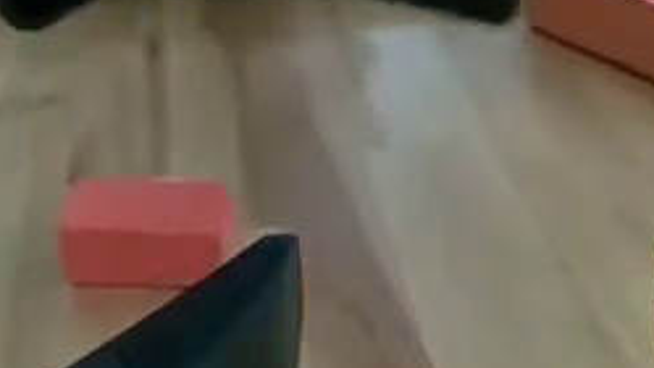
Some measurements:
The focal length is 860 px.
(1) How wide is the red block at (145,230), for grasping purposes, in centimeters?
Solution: That'd be about 4 cm.
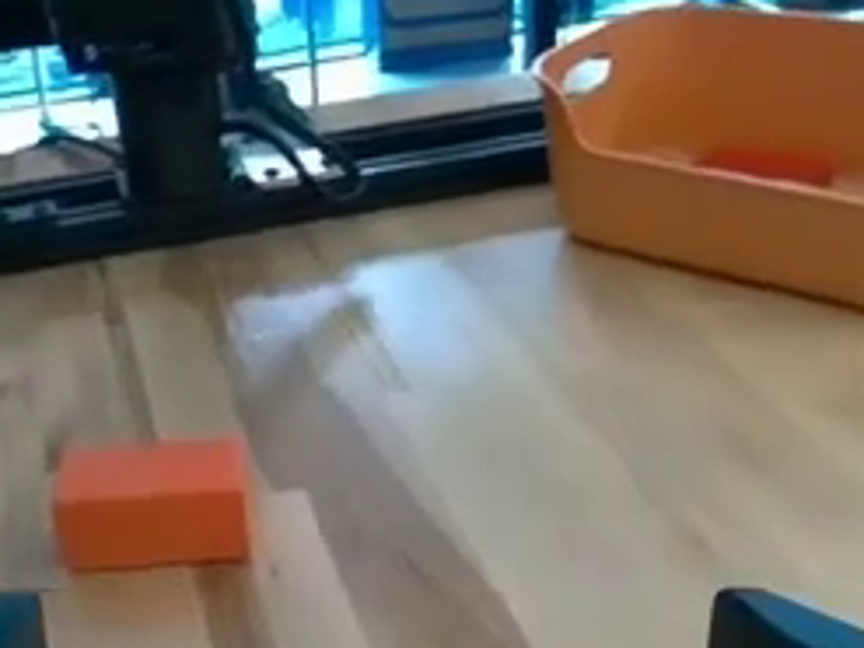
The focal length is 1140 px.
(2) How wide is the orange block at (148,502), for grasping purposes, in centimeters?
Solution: That'd be about 4 cm.
